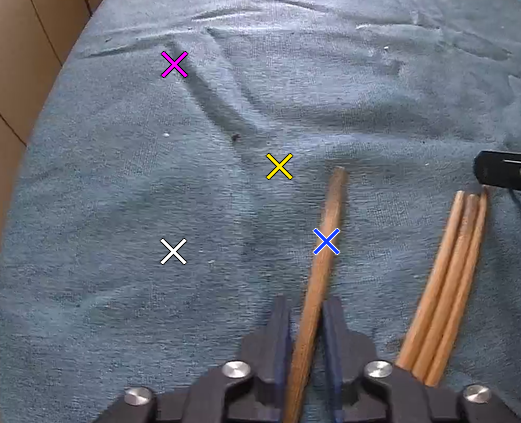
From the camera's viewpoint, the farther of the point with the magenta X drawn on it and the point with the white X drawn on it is the point with the magenta X drawn on it.
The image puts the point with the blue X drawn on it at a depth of 137 millimeters.
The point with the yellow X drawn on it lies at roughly 154 millimeters from the camera.
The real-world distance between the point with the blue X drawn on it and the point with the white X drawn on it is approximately 67 millimeters.
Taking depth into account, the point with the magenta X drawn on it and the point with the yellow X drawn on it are 102 millimeters apart.
